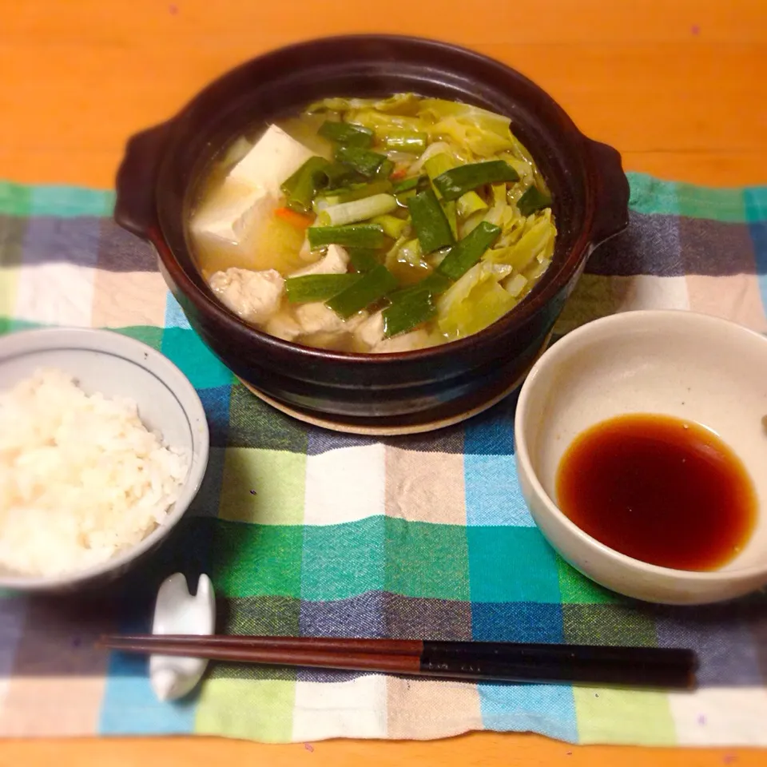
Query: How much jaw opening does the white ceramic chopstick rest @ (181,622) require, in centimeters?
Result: Roughly 2.2cm
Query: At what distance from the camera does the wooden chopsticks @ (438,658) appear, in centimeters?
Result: Roughly 41.1cm
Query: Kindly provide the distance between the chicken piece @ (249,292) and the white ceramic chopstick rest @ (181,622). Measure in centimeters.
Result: Roughly 14.2cm
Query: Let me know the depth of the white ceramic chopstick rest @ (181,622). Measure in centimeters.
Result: Roughly 42.6cm
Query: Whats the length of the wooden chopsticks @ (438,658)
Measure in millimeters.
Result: Roughly 223mm
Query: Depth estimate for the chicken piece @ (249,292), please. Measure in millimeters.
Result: Roughly 475mm
